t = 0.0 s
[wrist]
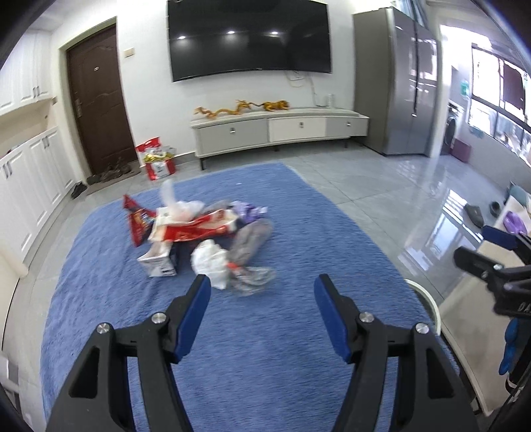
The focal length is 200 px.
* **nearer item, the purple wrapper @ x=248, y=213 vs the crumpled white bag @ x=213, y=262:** the crumpled white bag
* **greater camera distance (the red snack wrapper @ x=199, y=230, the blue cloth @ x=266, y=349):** the red snack wrapper
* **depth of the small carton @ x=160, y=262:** 24.9 cm
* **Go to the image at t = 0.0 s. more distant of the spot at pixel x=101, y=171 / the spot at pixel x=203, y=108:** the spot at pixel x=101, y=171
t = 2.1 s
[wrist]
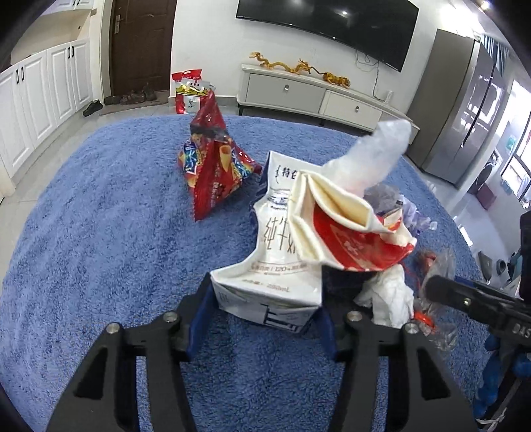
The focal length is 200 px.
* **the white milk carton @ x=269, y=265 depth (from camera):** 10.1 cm
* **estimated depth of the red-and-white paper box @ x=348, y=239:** 10.2 cm
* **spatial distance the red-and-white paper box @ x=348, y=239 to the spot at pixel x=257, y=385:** 9.5 cm
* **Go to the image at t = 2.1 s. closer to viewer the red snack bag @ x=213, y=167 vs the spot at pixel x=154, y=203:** the red snack bag @ x=213, y=167
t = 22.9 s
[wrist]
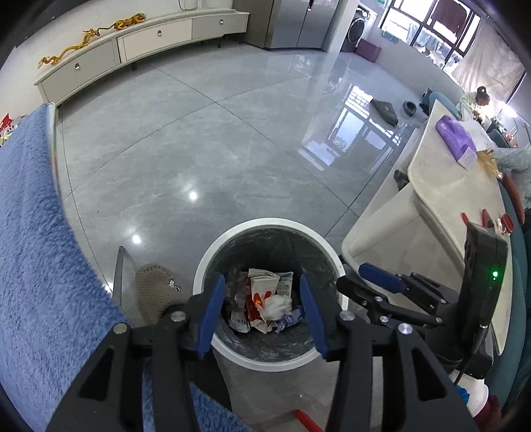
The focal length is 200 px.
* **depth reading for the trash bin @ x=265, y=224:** 33.4 cm
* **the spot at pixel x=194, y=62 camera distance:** 108.8 cm
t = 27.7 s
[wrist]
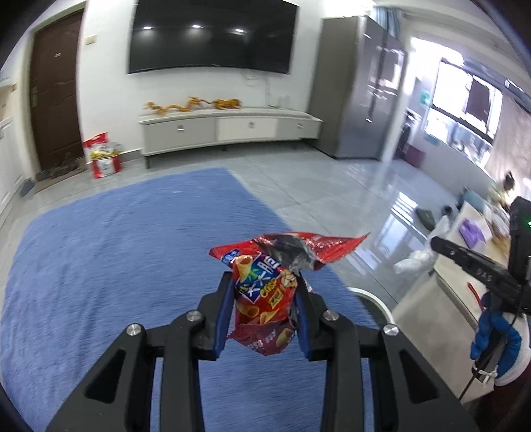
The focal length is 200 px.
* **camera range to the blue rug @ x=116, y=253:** 25.6 cm
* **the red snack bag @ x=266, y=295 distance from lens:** 10.3 cm
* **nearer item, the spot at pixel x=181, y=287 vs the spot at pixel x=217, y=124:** the spot at pixel x=181, y=287
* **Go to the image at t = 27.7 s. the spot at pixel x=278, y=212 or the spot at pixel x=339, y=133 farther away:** the spot at pixel x=339, y=133
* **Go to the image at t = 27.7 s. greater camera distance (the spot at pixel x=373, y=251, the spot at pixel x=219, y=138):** the spot at pixel x=219, y=138
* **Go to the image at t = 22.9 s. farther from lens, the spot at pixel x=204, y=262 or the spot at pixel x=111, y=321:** the spot at pixel x=204, y=262
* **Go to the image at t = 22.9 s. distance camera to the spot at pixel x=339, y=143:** 87.2 cm
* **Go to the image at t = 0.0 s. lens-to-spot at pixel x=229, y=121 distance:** 148.3 cm
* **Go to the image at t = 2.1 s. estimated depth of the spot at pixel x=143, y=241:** 12.9 cm
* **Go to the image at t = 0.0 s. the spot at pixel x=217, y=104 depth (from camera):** 160.0 cm
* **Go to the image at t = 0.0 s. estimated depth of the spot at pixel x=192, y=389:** 14.9 cm
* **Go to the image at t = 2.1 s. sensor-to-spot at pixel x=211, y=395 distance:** 7.8 cm
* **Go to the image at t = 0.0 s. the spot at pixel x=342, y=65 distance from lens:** 160.9 cm
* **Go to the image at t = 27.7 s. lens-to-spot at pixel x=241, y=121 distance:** 161.0 cm
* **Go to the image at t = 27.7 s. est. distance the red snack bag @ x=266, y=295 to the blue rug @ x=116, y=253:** 27.5 cm
